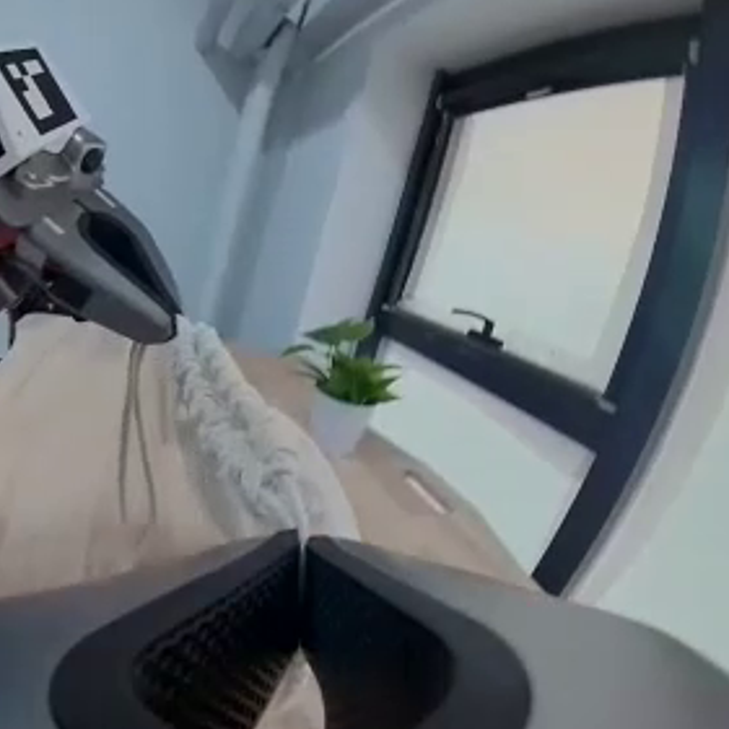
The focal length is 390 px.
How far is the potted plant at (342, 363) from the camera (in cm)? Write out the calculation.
Real size ≈ 16.4 cm
Edge pixels: (331, 326), (363, 428)
Size in pixels = √((363 - 331)² + (428 - 326)²) = 107 px
Distance = focal length × real size / size in pixels = 390 × 16.4 / 107 = 59.8 cm
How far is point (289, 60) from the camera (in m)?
1.45
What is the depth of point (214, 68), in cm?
160.8
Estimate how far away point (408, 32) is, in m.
0.91
